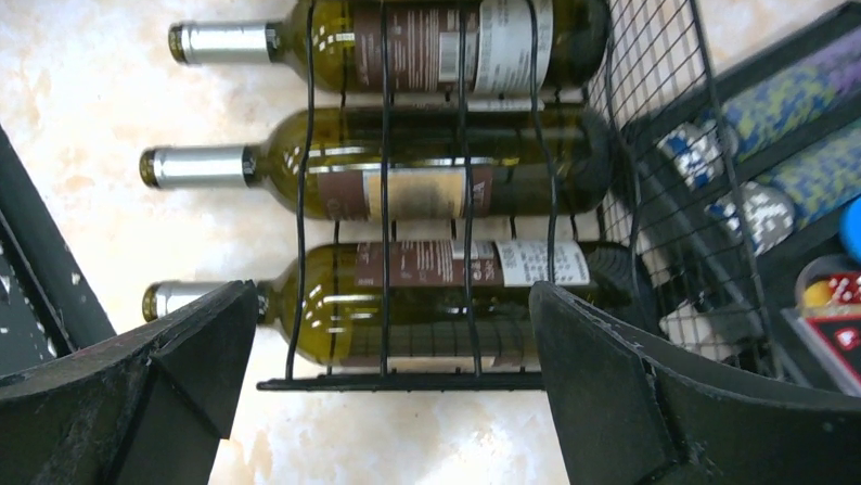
Question: How far off are the gripper fingertips from the wine rack seen at column 642, row 61?
Answer: 331 millimetres.

Question: The wine bottle seen at column 511, row 186 sits on which side of the fingers, left or right?
Answer: Right.

Question: I'd like the distance from the camera to the wine bottle seen at column 511, row 186.
Answer: 278 millimetres.

